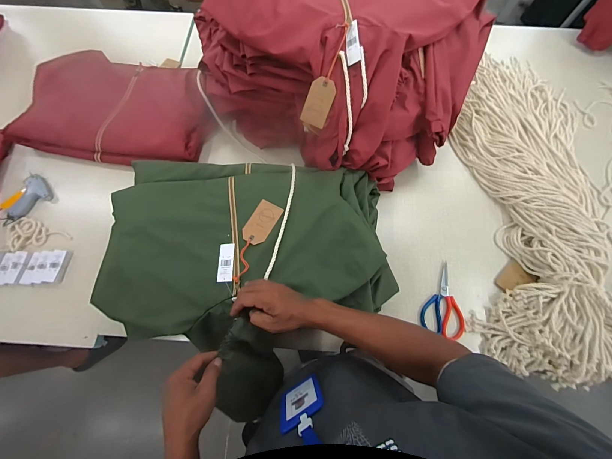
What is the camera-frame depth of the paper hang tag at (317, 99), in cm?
61.4
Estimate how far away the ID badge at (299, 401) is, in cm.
39.8
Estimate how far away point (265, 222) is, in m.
0.59
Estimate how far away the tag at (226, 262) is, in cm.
57.5
